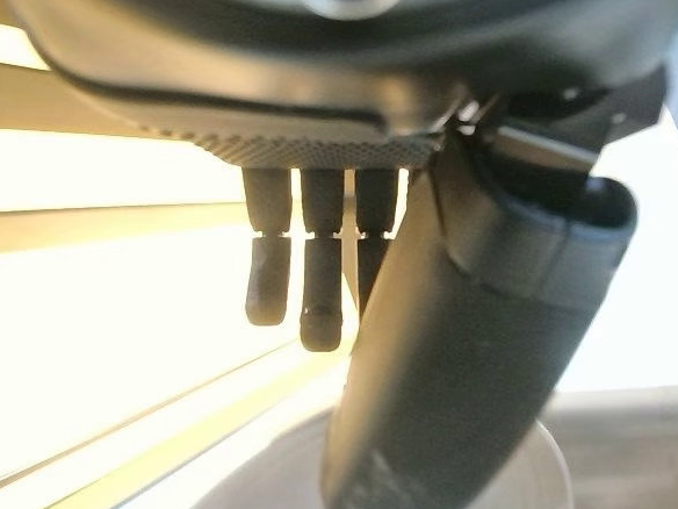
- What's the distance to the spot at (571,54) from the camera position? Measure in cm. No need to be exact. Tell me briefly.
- The depth is 5 cm.
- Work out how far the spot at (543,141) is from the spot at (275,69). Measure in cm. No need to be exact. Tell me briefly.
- 4 cm or so.
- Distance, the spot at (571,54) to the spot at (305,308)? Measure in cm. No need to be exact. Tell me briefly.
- Looks like 11 cm.
